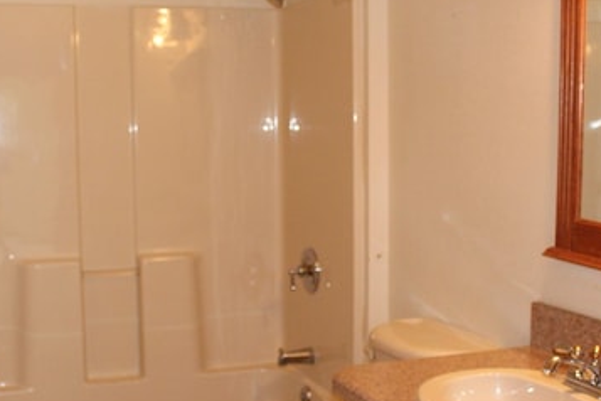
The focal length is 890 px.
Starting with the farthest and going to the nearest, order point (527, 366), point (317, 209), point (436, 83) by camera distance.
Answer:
point (317, 209)
point (436, 83)
point (527, 366)

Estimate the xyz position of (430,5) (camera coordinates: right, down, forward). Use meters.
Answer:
(0.38, -0.57, 2.64)

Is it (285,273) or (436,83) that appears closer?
(436,83)

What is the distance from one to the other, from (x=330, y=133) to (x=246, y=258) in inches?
34.2

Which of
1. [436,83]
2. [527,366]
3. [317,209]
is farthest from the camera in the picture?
[317,209]

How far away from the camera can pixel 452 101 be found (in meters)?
2.53

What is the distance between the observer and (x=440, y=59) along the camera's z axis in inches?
102

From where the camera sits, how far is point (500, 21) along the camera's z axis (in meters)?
2.29

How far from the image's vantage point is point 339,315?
321 centimetres

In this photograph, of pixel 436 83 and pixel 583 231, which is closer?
pixel 583 231

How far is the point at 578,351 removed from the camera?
5.98 feet

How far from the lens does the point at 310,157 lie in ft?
11.4

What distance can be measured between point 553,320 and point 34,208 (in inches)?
88.2

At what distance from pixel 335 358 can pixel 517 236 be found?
120 cm

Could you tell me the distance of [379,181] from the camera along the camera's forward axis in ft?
9.61

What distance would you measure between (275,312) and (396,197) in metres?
1.21

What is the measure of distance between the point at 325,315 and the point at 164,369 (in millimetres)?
808

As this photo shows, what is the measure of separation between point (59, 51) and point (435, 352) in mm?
2073

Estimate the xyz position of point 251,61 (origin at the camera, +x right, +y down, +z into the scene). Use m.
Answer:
(-0.21, -0.60, 3.82)

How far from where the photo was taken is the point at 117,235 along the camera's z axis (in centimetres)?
367

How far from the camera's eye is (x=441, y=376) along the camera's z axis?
187 centimetres

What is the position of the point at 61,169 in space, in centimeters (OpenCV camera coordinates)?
(-97, -13, 359)

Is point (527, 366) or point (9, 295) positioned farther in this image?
point (9, 295)
